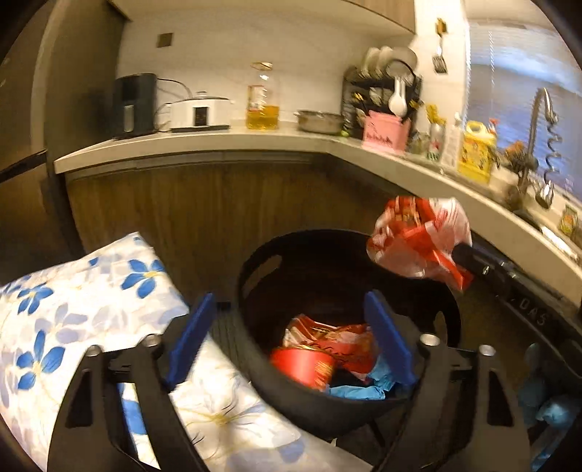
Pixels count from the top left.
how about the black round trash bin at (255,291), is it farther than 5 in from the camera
Yep
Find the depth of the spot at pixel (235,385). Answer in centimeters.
17 cm or so.
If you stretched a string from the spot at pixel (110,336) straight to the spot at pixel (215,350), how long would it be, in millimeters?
132 mm or so.
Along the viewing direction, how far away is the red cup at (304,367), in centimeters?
Maybe 23 cm.
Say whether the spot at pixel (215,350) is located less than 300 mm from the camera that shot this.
Yep
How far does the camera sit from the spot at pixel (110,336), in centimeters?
Looks like 18 cm.
